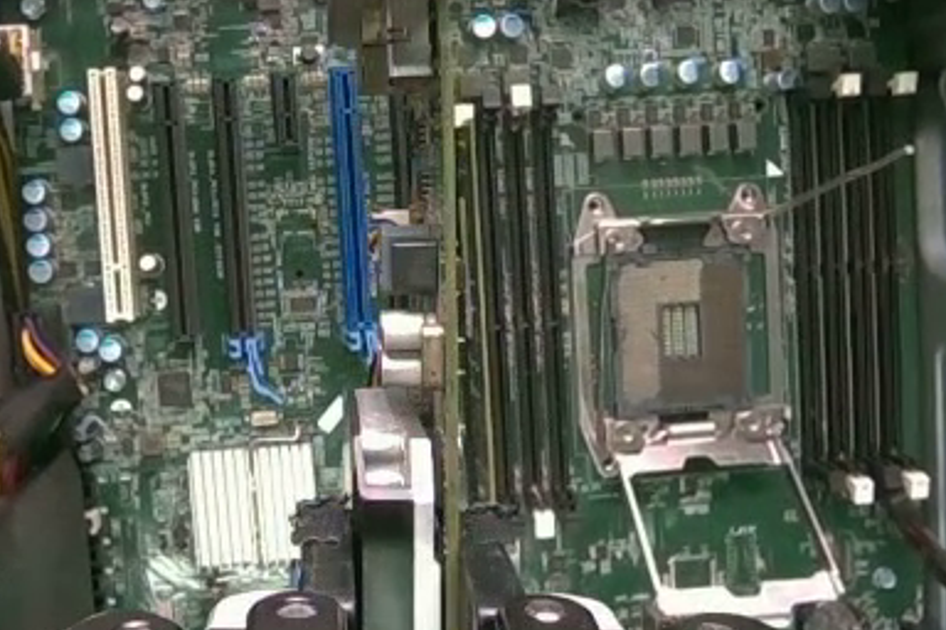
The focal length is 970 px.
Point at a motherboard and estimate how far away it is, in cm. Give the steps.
Pixel: (668, 79)
Edge pixels: (67, 336), (909, 262)
Apparent size = √((909 - 67)² + (336 - 262)²) = 845 px
True size ≈ 30.4 cm
Distance = focal length · true size / apparent size = 970 · 30.4 / 845 = 34.9 cm
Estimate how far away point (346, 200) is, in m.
0.339
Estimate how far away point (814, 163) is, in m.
0.348
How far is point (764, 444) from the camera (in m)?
0.346
